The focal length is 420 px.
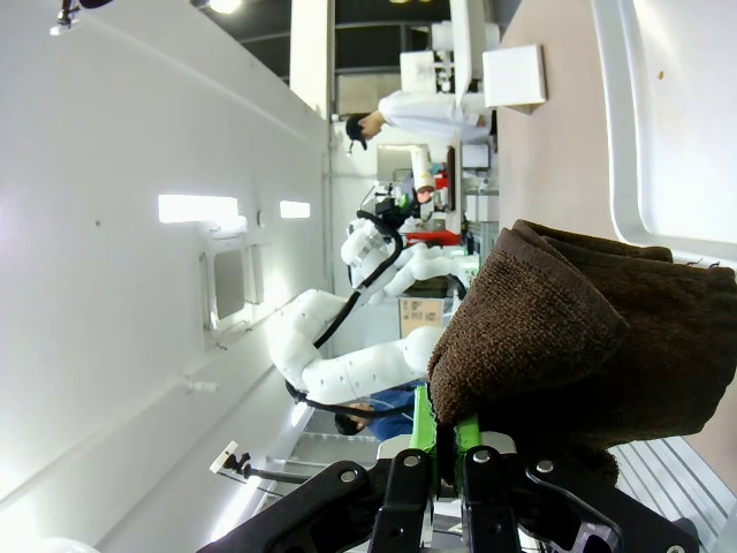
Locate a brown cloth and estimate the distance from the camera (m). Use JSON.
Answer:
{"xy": [576, 345], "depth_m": 0.106}

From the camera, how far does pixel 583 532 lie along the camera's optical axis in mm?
74

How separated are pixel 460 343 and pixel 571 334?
0.033 metres

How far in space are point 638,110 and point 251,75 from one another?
152.42 inches

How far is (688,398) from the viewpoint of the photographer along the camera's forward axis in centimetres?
11.5

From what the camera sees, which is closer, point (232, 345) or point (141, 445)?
point (141, 445)

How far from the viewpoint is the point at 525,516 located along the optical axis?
89mm

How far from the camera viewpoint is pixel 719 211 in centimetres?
21.0

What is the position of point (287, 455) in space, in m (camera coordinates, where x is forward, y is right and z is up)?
(4.330, -0.824, -1.826)

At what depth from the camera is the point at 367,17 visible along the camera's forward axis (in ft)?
18.247

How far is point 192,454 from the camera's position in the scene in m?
2.577

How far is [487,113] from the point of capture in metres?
2.208

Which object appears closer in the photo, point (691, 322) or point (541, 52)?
point (691, 322)

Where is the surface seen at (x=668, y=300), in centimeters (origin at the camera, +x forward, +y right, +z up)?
(11.9, 10.6, -0.4)

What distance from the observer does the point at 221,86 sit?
9.717ft

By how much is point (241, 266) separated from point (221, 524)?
214.2cm

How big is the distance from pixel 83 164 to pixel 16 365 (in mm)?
995

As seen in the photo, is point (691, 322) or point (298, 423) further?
point (298, 423)
